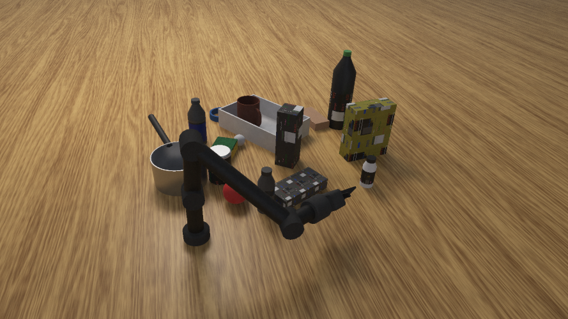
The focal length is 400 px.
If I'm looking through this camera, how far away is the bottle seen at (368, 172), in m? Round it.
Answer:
1.3 m
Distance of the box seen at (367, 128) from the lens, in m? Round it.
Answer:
1.4 m
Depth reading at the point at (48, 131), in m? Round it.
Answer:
1.5 m
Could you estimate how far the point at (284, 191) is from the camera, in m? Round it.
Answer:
1.2 m
